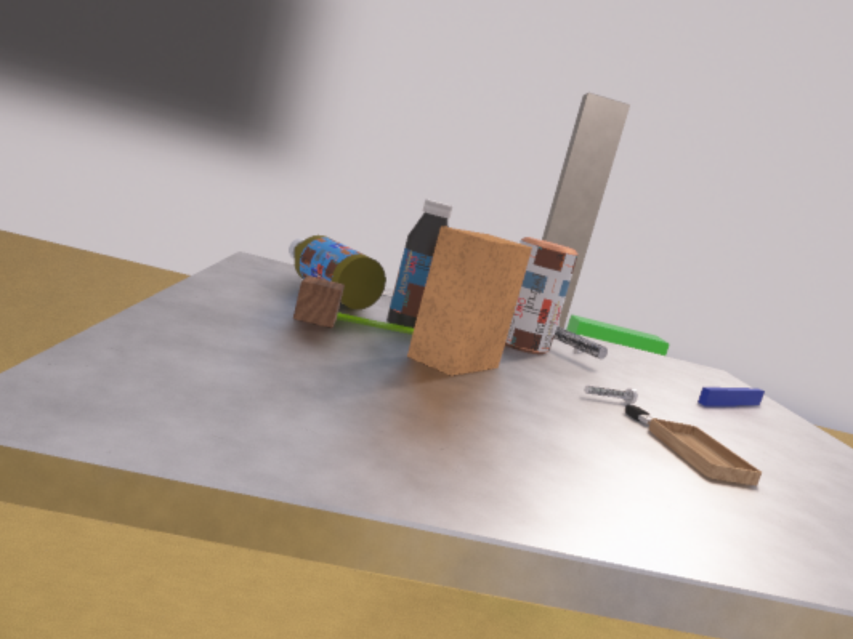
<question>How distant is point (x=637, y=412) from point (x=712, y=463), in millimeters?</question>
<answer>109</answer>
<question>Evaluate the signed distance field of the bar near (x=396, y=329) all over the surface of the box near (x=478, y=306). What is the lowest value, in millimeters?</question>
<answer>44</answer>
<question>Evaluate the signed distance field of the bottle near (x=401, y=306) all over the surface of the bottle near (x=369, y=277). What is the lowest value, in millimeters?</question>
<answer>20</answer>
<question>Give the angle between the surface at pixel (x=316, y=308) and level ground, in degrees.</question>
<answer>90</answer>
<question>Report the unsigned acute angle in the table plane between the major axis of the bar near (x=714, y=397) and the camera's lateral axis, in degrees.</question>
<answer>37</answer>
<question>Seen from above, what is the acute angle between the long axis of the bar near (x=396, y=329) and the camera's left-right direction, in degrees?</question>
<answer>12</answer>
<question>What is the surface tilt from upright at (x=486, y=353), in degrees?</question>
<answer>0</answer>
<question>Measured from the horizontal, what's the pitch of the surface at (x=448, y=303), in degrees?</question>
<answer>90</answer>
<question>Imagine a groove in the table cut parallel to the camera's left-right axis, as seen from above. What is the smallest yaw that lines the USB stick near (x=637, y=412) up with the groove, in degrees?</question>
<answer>68</answer>
